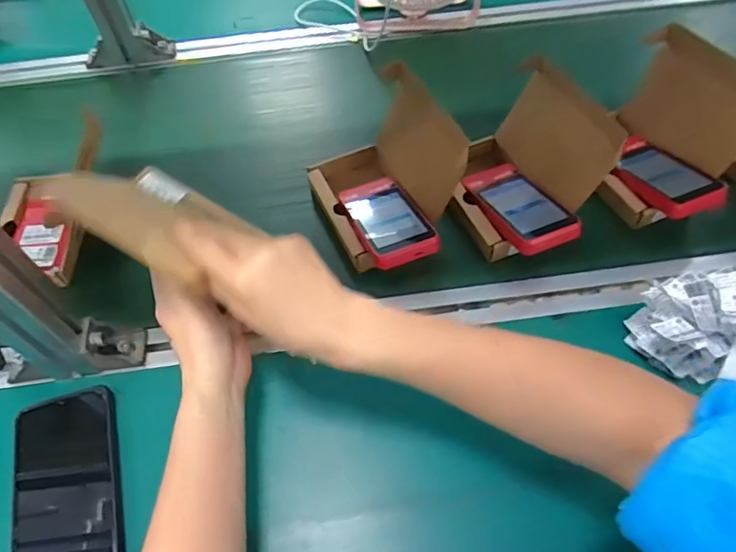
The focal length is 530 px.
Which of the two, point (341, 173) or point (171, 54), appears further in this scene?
point (171, 54)

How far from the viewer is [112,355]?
1.490 ft

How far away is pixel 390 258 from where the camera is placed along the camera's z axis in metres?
0.48

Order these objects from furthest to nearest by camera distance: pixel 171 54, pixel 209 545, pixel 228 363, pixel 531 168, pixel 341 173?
pixel 171 54 → pixel 341 173 → pixel 531 168 → pixel 228 363 → pixel 209 545

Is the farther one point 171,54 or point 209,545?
point 171,54

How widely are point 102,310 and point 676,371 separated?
1.676ft

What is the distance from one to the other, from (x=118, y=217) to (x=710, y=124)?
1.825 ft

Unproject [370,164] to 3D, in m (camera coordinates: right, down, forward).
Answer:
(0.003, -0.124, 0.587)

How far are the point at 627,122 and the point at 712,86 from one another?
0.373 ft

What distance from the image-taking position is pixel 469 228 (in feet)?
1.72

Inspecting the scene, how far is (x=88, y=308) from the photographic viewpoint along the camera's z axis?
491 millimetres

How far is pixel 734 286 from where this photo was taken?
1.428 ft

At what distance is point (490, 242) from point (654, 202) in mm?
171

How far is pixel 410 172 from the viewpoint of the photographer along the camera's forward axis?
0.53 meters

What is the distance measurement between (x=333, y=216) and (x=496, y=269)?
0.554ft

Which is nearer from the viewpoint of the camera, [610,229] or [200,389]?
[200,389]

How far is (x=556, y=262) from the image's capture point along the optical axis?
53.5 centimetres

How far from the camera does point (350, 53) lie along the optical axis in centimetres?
74.1

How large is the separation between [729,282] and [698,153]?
0.623 feet

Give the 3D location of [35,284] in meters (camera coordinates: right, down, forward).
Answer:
(-0.245, 0.006, 0.385)

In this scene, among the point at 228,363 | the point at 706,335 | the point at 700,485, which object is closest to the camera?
the point at 700,485

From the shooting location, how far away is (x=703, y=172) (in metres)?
0.56

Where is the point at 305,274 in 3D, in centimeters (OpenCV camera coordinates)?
(-4.0, -0.1, 33.7)
